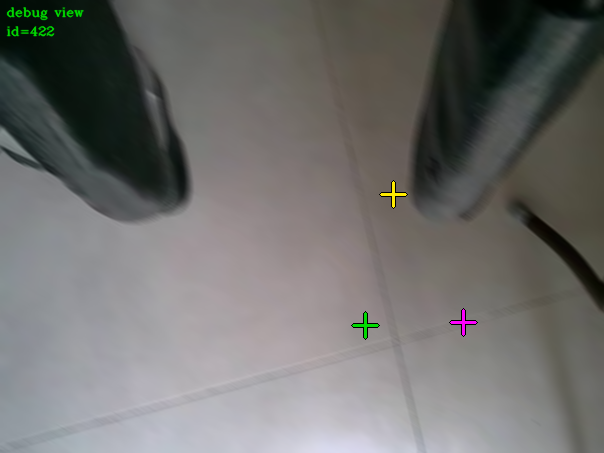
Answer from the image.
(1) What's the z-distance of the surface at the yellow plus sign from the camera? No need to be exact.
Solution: Approx. 671 millimetres
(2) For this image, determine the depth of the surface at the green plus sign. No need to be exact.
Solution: Approx. 649 millimetres
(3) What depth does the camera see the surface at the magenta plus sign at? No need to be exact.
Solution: Approx. 662 millimetres
